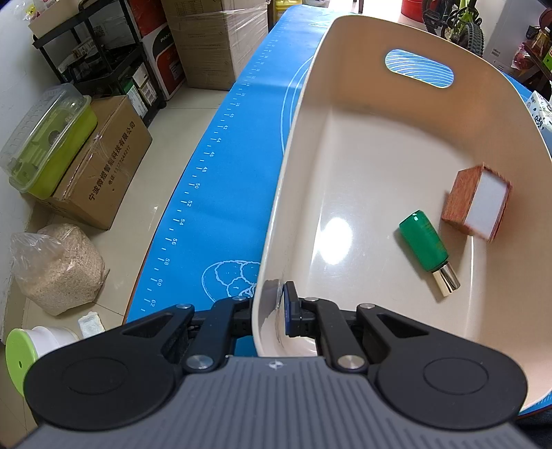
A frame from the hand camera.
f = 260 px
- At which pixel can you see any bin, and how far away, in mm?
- (345, 31), 183 millimeters
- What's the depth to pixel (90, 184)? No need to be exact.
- That's 579 millimeters.
